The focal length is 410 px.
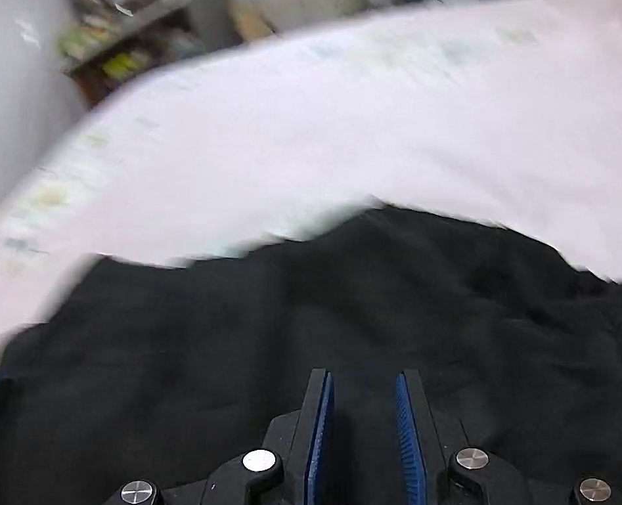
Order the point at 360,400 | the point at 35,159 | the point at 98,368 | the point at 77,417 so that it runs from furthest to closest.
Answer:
1. the point at 35,159
2. the point at 98,368
3. the point at 77,417
4. the point at 360,400

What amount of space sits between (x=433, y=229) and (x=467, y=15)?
2.527ft

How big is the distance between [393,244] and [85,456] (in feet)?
0.567

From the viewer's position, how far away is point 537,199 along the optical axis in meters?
0.273

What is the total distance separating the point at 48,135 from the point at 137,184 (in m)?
1.311

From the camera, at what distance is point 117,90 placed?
5.189ft

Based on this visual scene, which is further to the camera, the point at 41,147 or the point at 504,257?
the point at 41,147

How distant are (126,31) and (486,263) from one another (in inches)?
69.20

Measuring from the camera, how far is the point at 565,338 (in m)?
0.127

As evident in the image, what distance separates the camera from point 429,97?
0.450 m

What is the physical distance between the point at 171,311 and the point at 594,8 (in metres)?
0.961

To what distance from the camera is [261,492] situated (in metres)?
0.067

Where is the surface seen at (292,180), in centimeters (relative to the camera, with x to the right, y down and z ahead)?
(-1.9, -7.2, 40.3)

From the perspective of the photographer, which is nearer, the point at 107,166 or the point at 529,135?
the point at 529,135

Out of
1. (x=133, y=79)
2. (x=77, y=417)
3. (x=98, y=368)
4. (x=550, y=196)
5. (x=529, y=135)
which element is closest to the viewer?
(x=77, y=417)

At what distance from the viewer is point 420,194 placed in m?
0.322

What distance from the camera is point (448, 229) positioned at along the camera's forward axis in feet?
0.608

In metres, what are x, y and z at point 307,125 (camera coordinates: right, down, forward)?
(-0.006, -0.156, 0.484)

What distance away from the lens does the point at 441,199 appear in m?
0.310

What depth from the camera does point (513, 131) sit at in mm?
346

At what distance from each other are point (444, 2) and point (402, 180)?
120.4 cm

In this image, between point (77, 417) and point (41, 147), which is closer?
point (77, 417)

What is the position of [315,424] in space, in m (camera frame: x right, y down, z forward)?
(0.000, 0.039, 0.086)
